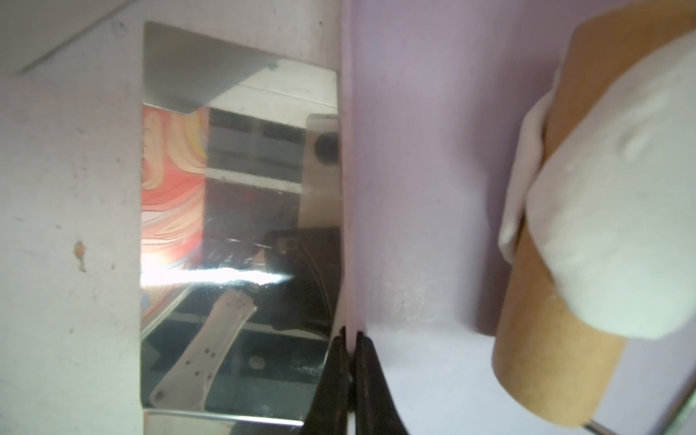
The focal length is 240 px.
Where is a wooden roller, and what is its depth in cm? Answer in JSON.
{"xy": [554, 358], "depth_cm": 7.4}
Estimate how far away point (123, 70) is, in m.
0.073
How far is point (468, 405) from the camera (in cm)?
11.5
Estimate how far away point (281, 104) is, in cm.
7.9
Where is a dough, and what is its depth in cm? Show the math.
Position in the image: (612, 195)
Edge pixels: (610, 86), (610, 332)
Size in the image = 332 - 86 = 246 px
True size: about 5.7 cm
Distance from the camera = focal length * true size / size in the image = 240 * 5.7 / 246 = 5.6 cm
